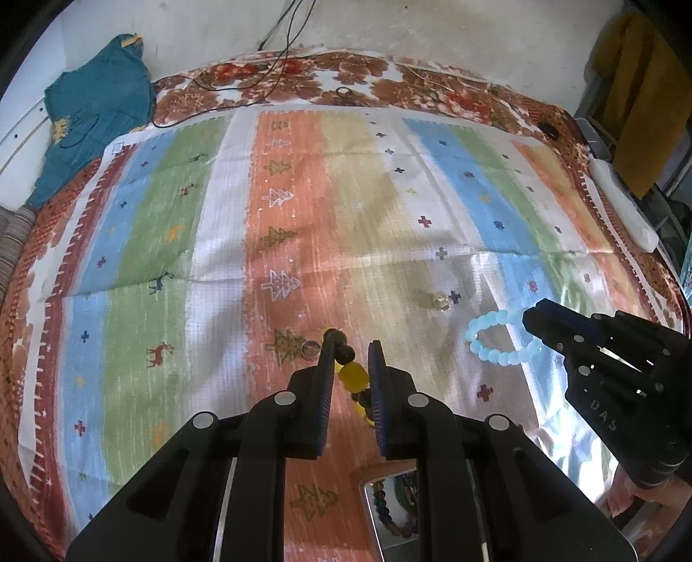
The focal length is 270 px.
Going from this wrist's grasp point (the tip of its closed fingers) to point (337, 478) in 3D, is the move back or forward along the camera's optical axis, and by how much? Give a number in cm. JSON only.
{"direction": "forward", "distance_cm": 5.5}

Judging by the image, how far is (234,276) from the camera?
0.883 feet

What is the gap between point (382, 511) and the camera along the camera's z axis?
0.171 m

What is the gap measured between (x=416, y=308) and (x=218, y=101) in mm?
647

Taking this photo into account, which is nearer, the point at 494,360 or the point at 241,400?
the point at 241,400

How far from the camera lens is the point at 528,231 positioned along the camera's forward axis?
37.6 cm

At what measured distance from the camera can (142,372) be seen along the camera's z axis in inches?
7.83

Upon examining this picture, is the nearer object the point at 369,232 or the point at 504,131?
the point at 369,232

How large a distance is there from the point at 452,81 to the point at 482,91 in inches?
4.60

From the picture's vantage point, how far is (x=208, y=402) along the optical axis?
0.652 feet

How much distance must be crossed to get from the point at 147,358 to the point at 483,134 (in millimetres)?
801

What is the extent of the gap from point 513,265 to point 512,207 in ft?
0.492

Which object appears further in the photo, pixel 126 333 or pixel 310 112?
pixel 310 112

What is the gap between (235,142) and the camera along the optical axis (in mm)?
385

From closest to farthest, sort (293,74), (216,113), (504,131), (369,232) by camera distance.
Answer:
(369,232) < (216,113) < (293,74) < (504,131)

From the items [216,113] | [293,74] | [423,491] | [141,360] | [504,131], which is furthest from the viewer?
[504,131]

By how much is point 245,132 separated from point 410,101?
17.33 inches

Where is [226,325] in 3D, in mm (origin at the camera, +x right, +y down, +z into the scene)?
(-123, 40, 242)

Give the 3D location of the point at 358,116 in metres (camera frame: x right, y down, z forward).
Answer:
(0.016, -0.356, 0.482)

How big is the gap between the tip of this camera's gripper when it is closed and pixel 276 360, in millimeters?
129

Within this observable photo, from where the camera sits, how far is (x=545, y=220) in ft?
1.340

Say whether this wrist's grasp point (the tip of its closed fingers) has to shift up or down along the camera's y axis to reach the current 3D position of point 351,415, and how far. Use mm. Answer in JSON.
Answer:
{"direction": "down", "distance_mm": 83}

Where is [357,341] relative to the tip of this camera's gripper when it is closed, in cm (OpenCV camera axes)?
(0.7, 2.1, 12.7)

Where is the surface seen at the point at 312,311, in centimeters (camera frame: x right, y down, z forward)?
(-3.9, 2.7, 26.6)

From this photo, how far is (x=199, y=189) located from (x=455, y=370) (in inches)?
15.92

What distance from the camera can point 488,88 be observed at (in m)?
0.646

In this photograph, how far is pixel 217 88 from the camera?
0.494 metres
